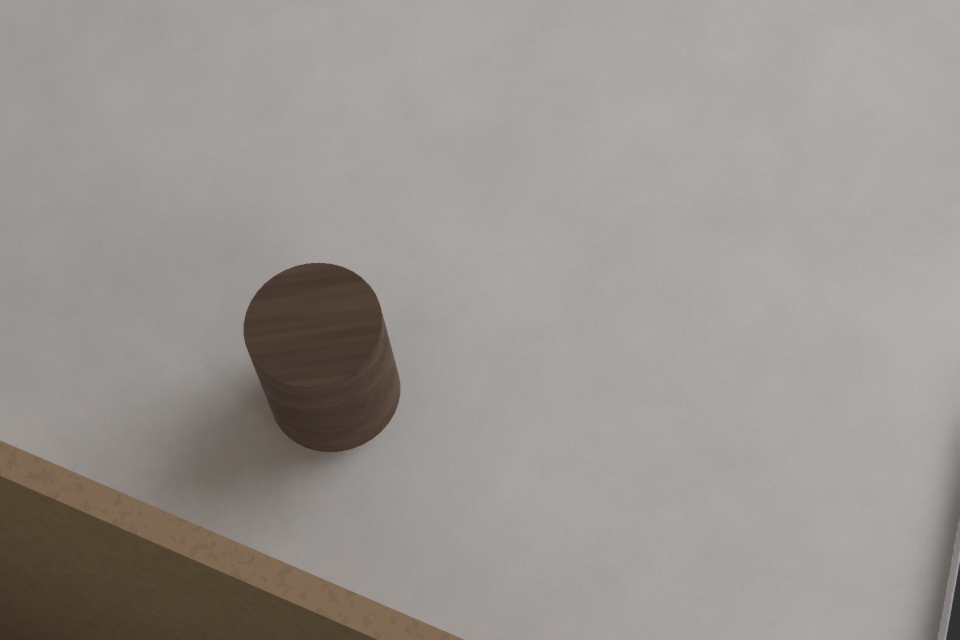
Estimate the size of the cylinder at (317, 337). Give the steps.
Actual size ≈ 5.8 cm
Edges: (290, 268), (360, 445)
Size in the image = √((360 − 290)² + (445 − 268)²) = 190 px
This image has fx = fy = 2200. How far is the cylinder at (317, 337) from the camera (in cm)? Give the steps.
Distance from the camera = focal length × actual size ÷ size in the image = 2200 × 5.8 ÷ 190 = 67.2 cm
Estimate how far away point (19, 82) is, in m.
0.72
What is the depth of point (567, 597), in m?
0.62
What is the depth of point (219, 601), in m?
0.47
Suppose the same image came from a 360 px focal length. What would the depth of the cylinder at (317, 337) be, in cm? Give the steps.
Distance from the camera = focal length × actual size ÷ size in the image = 360 × 5.8 ÷ 190 = 11.0 cm
